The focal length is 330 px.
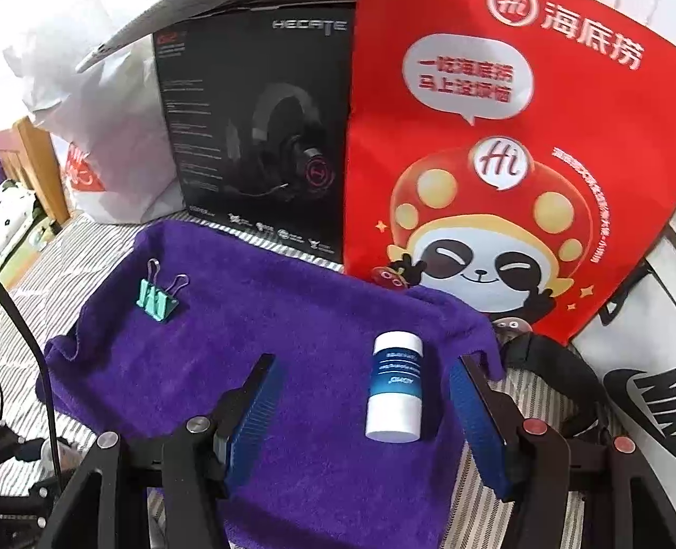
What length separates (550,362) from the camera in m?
0.227

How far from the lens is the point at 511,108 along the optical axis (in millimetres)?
148

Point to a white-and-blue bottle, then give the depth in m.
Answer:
(396, 386), 0.202 m

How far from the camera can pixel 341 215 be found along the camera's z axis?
0.914 feet

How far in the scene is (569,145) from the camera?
0.470 feet

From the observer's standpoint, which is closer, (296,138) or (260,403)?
(260,403)

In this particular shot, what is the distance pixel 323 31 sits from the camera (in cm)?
17.0

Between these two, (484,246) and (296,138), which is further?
(296,138)

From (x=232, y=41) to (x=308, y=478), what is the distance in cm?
32.1

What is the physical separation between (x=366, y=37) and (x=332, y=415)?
249mm

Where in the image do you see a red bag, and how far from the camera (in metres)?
(509,155), 0.167 metres

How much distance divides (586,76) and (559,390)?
0.248 m

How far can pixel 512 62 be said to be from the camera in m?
0.129

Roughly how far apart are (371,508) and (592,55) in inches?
11.99

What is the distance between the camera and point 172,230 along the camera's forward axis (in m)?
0.309

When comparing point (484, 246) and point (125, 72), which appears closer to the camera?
point (484, 246)

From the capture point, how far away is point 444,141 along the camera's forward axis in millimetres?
181

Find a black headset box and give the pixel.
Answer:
(259, 139)

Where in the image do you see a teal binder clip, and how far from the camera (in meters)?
(157, 298), 0.268 meters

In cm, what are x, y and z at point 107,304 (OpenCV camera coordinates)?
(-22.2, 2.8, 25.6)

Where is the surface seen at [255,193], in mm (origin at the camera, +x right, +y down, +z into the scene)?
(-80, -77, 302)
